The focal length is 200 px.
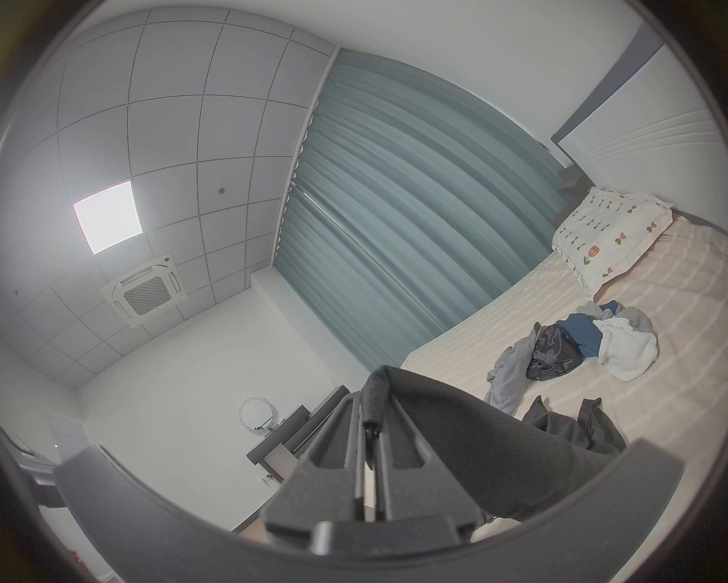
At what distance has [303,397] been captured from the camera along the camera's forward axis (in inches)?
106.73

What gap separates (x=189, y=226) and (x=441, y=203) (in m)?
2.507

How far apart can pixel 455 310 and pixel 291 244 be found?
2.408m

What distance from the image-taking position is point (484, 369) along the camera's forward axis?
0.728 meters

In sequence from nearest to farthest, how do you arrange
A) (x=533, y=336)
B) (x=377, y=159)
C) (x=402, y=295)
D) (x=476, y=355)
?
(x=533, y=336) → (x=476, y=355) → (x=377, y=159) → (x=402, y=295)

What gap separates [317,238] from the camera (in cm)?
244.5

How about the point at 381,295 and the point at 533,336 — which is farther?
the point at 381,295

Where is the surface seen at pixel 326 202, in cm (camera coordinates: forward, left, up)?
(209.7, 41.7, 101.9)

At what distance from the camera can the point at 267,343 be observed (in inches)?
116.56

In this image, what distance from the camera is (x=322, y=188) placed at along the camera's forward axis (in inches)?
80.51

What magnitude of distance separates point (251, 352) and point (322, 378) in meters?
1.199

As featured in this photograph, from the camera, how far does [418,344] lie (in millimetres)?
2202

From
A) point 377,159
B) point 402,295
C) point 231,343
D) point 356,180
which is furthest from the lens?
point 231,343

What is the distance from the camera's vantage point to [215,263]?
230.8 centimetres

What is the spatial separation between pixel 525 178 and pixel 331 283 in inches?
92.66

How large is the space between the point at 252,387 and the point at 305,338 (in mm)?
1098

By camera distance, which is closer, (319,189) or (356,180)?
(356,180)

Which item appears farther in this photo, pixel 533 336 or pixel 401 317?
pixel 401 317

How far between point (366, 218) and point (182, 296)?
8.872 ft

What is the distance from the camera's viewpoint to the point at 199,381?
2196mm

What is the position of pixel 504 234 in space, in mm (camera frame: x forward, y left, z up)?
(1257, -1065, 434)

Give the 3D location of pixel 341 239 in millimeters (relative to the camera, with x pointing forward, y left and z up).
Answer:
(2213, 252, 600)

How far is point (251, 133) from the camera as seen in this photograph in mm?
1406
